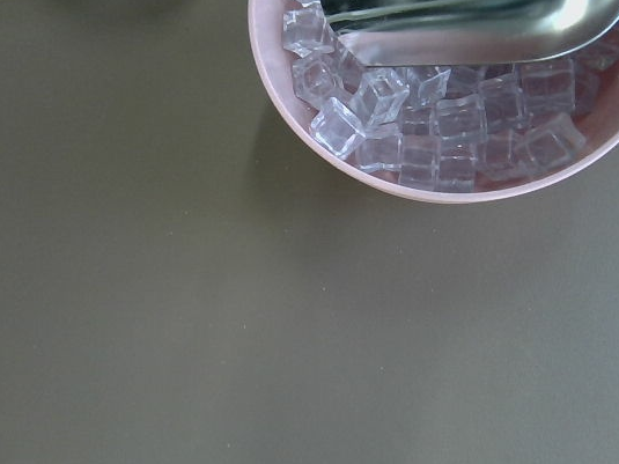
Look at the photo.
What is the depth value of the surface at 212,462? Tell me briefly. That's 32.7 centimeters.
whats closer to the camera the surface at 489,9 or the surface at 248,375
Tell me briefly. The surface at 489,9.
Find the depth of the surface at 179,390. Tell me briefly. 33.7 centimeters.
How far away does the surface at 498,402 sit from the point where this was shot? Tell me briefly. I'd say 30.8 centimeters.
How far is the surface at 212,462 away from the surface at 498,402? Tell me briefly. My estimate is 17.4 centimeters.
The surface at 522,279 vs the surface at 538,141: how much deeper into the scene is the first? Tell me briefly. by 5.0 centimeters
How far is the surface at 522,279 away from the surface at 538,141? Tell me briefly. Roughly 9.1 centimeters in a straight line.
